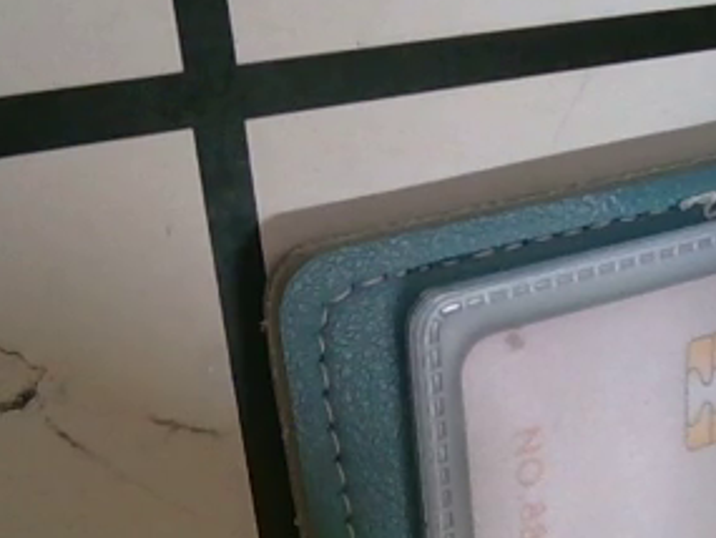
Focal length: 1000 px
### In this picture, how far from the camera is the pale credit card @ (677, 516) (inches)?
Somewhere near 3.6 in.

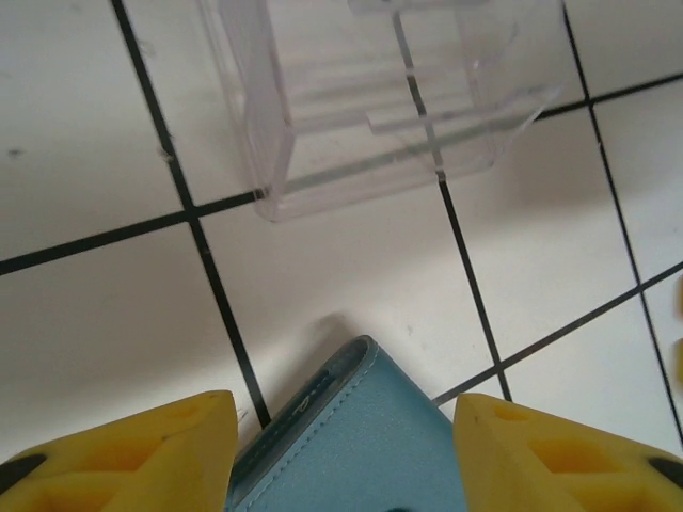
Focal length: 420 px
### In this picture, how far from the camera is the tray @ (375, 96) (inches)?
Somewhere near 6.5 in.

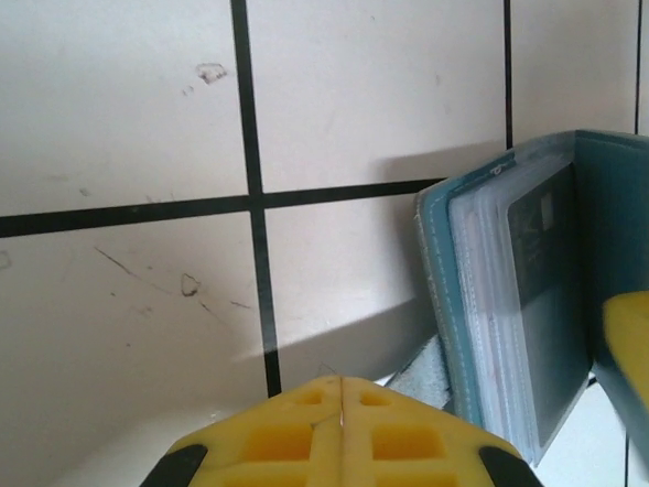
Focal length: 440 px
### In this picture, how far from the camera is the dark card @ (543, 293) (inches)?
Somewhere near 5.4 in.

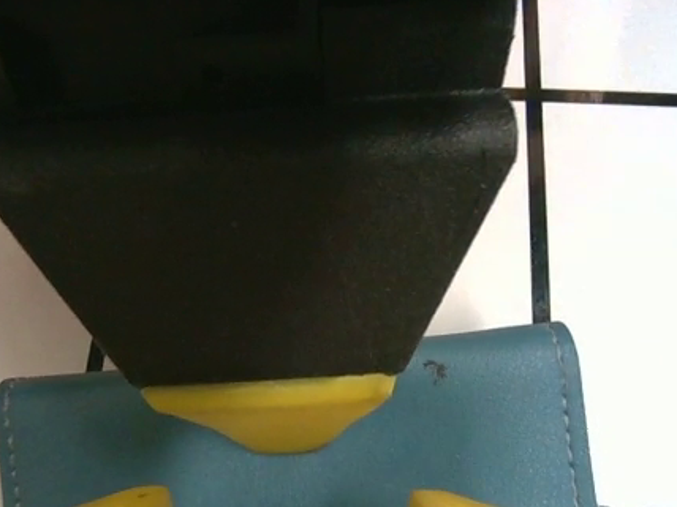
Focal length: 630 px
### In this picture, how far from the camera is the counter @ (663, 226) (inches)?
Somewhere near 6.0 in.

